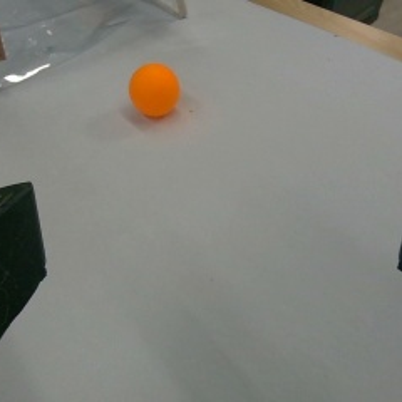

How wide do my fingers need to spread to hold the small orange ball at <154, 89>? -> 4.0 centimetres
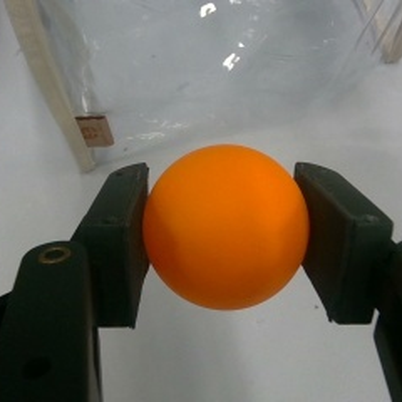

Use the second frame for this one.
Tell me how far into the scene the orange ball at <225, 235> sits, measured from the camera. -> 8.3 centimetres
